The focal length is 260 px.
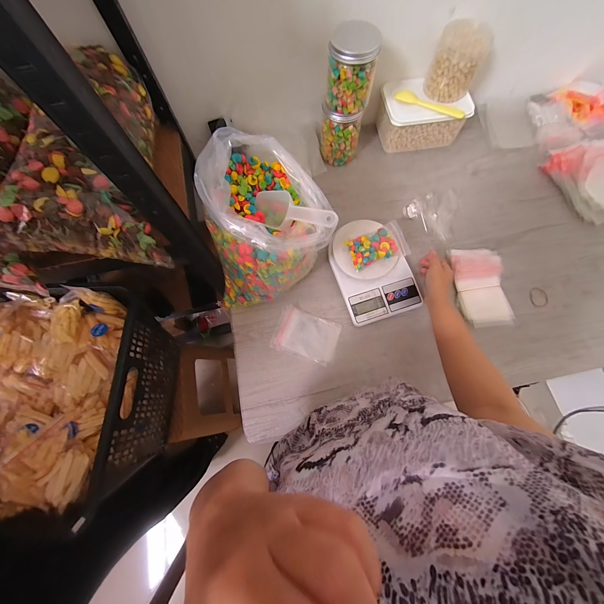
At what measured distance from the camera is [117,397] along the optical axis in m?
0.474

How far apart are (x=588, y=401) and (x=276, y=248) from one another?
1.442m

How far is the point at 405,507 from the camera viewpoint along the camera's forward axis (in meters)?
0.199

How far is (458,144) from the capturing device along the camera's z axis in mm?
675

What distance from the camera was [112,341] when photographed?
55.2cm

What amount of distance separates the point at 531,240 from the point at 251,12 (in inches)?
29.26

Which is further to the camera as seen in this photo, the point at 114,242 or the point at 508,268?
the point at 508,268

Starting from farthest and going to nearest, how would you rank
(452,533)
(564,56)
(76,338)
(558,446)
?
(564,56) > (76,338) > (558,446) > (452,533)

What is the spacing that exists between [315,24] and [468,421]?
0.703 metres

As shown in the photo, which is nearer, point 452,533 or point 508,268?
point 452,533

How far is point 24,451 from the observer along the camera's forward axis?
0.463 m

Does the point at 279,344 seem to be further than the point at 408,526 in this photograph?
Yes

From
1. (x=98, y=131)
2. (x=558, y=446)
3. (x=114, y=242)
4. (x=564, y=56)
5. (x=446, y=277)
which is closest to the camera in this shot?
(x=558, y=446)

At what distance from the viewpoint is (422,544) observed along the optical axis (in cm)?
17.6

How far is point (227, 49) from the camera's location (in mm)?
529

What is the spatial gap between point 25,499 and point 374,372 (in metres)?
0.622

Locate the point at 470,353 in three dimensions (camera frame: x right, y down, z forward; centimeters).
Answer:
(25.4, 7.8, 39.5)

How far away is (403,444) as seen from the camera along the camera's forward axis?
0.769ft

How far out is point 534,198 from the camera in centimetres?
63.2

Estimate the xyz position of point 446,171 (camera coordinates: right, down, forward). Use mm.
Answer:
(359, -323, 649)

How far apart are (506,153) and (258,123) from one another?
0.623 meters

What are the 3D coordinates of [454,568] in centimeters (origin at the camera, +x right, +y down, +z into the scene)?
(9.3, 16.2, 15.9)

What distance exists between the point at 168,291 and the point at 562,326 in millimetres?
1036
